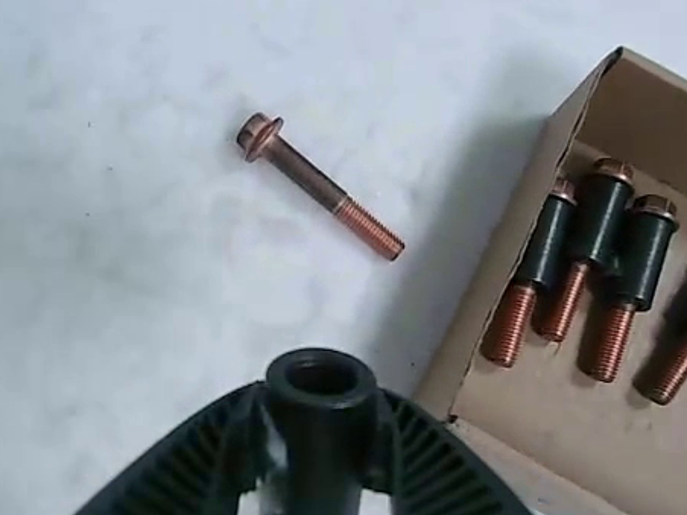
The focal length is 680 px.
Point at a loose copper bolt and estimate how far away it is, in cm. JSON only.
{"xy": [327, 192], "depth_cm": 25.4}
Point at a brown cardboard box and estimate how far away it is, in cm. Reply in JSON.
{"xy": [593, 506], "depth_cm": 20.4}
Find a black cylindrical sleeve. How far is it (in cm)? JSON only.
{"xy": [316, 464], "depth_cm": 11.8}
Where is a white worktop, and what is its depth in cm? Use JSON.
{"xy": [63, 243], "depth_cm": 24.4}
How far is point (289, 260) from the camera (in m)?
0.26
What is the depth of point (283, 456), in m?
0.12
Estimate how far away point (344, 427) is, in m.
0.12
